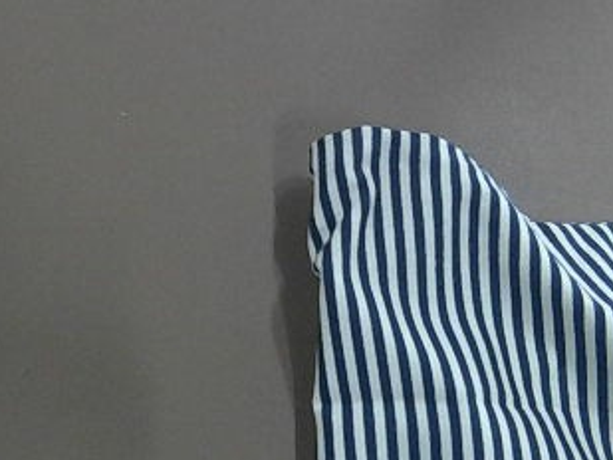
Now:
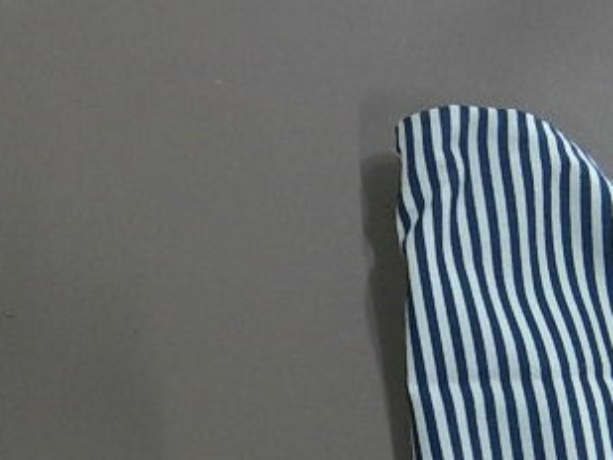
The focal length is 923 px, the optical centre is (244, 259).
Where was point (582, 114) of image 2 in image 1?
[496, 146]
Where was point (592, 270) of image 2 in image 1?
[497, 298]
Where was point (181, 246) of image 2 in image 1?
[77, 283]
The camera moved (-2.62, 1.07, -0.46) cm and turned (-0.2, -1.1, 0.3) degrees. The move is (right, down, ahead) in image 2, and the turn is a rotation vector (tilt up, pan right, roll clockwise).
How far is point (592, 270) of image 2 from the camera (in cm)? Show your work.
In image 1: (497, 298)
Lens distortion: small
Corrected for the turn = (497, 298) rotated by (0.2, 1.1, -0.3) degrees = (516, 294)
Disparity in x = 516 - 592 = -76 px
Pixels from centre = 516 - 244 = 272 px
Depth = (focal length * move right - pixels from centre * move ahead) / disparity = (923 * (-2.62) - 272 * (-0.46)) / (-76) = (-2418.26 - (-125.12)) / (-76) = -2293.14 / (-76) = 30.2 cm
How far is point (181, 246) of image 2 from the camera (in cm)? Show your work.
In image 1: (77, 283)
Lens distortion: small
Corrected for the turn = (77, 283) rotated by (0.2, 1.1, -0.3) degrees = (95, 281)
Disparity in x = 95 - 181 = -86 px
Pixels from centre = 95 - 244 = -149 px
Depth = (focal length * move right - pixels from centre * move ahead) / disparity = (923 * (-2.62) - (-149) * (-0.46)) / (-86) = (-2418.26 - 68.54) / (-86) = -2486.8 / (-86) = 28.9 cm
